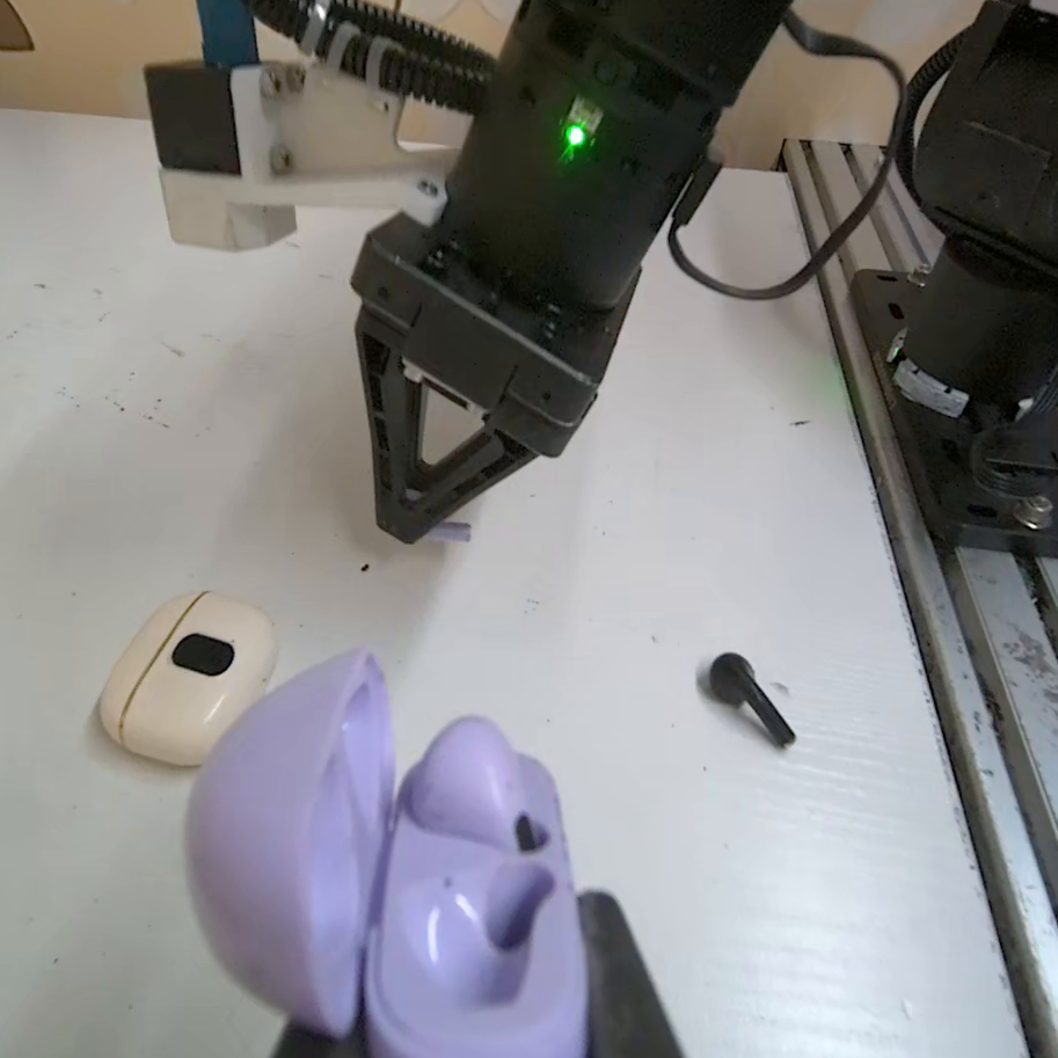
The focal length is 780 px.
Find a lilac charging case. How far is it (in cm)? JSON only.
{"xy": [345, 905], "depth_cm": 7.4}
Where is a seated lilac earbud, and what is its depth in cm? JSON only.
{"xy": [461, 789], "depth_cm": 9.0}
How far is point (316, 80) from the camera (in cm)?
22.7
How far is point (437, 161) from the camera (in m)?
0.228
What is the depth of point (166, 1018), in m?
0.190
